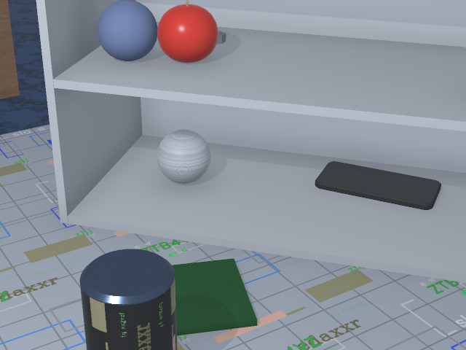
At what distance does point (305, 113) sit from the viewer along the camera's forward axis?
739 mm

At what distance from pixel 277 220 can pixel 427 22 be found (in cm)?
30.0

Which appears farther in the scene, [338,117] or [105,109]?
[105,109]

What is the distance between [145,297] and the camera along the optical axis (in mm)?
568

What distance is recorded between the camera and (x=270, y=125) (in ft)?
3.34

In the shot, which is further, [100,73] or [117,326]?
[100,73]

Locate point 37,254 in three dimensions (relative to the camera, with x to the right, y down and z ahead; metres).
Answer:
(-0.211, 0.085, 0.816)

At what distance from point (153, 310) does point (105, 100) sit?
0.42 meters

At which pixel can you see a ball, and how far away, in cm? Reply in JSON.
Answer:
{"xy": [127, 30], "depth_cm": 80.7}

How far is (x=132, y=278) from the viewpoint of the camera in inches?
23.03

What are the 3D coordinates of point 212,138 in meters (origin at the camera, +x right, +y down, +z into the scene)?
(-0.029, -0.050, 1.051)

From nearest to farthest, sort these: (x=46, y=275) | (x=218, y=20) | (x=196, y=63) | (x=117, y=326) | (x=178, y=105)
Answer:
(x=117, y=326) < (x=46, y=275) < (x=196, y=63) < (x=218, y=20) < (x=178, y=105)

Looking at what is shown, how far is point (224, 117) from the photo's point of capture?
1.03m

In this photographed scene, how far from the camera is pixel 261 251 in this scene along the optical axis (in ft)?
2.70

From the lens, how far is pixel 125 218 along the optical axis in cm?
86.7

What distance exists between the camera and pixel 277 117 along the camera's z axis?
101.2 centimetres

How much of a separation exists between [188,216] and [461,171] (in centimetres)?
36.5

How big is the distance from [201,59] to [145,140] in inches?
9.97
